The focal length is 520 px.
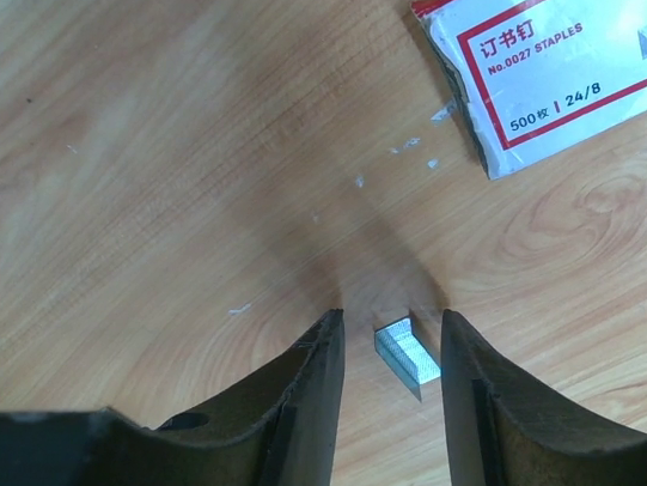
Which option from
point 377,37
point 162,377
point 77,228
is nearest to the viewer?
point 377,37

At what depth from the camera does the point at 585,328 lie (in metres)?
0.152

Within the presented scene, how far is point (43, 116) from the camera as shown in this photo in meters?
0.121

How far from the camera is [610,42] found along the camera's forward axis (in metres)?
0.094

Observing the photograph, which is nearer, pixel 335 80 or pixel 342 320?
pixel 335 80

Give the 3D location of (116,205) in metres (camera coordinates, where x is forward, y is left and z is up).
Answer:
(0.133, 0.049, 0.009)

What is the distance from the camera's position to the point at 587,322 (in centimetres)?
15.0

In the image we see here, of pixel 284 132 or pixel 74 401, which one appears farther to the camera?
pixel 74 401

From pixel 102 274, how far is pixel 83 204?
2.1 centimetres

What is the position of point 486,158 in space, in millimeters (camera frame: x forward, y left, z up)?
(111, -36, 19)

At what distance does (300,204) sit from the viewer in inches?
5.16

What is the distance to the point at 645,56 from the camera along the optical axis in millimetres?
95

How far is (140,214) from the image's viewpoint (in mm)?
135

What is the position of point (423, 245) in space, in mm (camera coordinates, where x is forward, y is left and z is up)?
(136, -27, -1)

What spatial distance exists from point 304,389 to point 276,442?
2.1 centimetres

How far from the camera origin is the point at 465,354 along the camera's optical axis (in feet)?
0.332

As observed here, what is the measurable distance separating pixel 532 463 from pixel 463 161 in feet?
0.281

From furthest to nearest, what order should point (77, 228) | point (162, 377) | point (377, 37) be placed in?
point (162, 377)
point (77, 228)
point (377, 37)

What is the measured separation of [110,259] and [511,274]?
10.8 cm

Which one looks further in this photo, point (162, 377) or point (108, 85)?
point (162, 377)

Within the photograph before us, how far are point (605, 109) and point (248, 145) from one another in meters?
0.079

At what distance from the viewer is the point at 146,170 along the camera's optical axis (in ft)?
0.419

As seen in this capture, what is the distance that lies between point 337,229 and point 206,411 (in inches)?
2.58
